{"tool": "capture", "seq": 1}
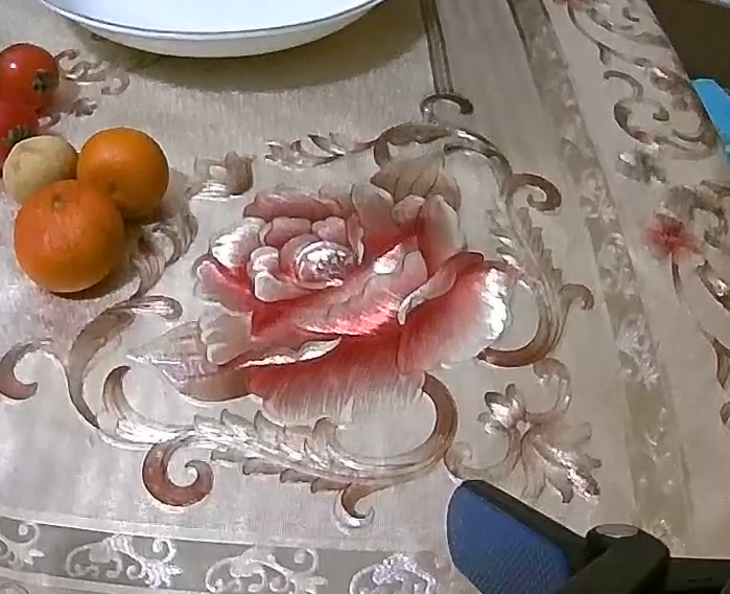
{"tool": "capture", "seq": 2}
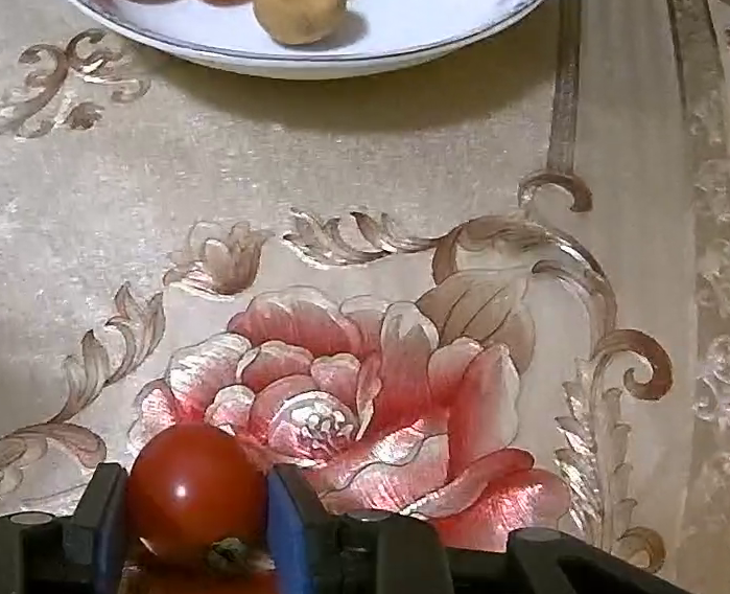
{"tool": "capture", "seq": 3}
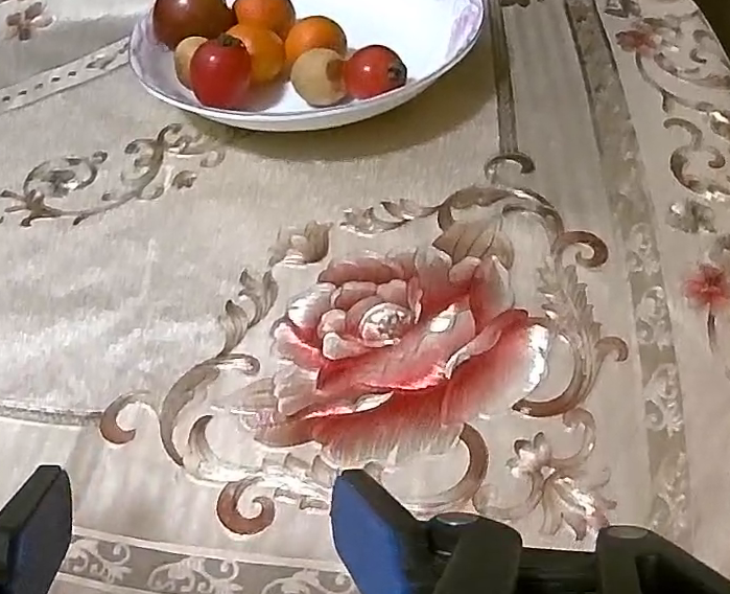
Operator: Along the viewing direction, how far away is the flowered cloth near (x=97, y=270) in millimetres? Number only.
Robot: 313
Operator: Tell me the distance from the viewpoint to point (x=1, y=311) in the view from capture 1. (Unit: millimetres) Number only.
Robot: 223
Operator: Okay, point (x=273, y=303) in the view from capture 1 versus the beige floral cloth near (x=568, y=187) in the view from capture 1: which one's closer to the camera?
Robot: point (x=273, y=303) in the view from capture 1
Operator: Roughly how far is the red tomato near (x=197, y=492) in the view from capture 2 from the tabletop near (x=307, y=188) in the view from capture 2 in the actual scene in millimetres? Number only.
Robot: 109
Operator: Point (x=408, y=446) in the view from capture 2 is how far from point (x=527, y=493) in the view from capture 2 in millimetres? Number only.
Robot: 30
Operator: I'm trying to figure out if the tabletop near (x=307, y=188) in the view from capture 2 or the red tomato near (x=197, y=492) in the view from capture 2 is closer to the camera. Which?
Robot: red tomato
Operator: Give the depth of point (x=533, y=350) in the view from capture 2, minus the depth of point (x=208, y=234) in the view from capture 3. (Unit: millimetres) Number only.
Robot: -129
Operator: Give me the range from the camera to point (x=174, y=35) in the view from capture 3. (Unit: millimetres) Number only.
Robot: 368
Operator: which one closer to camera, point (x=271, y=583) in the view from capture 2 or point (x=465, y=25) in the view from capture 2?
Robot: point (x=271, y=583) in the view from capture 2
